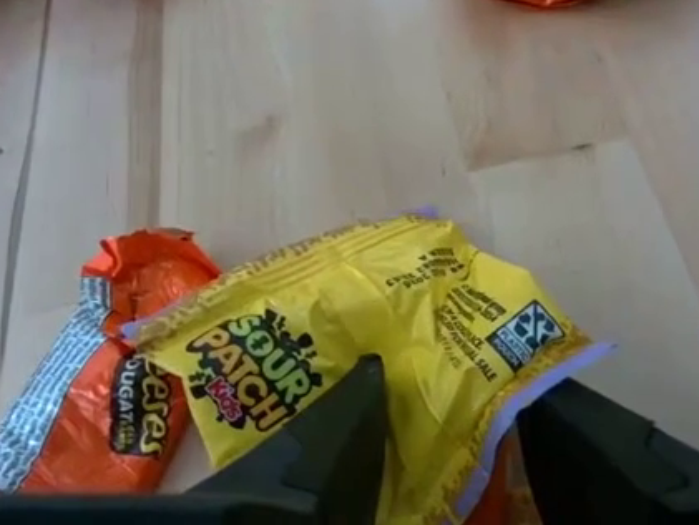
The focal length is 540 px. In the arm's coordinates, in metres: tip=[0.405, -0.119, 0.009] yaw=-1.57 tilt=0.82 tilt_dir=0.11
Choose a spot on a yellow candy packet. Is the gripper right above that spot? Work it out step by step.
Yellow candy packet: at (386, 288)
Spot straight below the gripper: (452, 381)
Offset right in the picture ~ -0.012 m
Offset up in the picture ~ 0.015 m
Picture right, in the arm's axes = (cos(yaw), sin(yaw)) = (cos(-1.57), sin(-1.57)) = (0.001, -1.000)
Picture up, in the arm's axes = (-sin(yaw), cos(yaw)) = (1.000, 0.001)
Move = offset right * picture right + offset up * picture up = -0.012 * (0.001, -1.000) + 0.015 * (1.000, 0.001) = (0.015, 0.012) m
Goal = tip + move = (0.405, -0.119) + (0.015, 0.012) = (0.420, -0.107) m
Distance to move = sqrt(0.015**2 + 0.012**2) = 0.019 m
Lined up (within 0.02 m)? 0.019 < 0.02, so yes
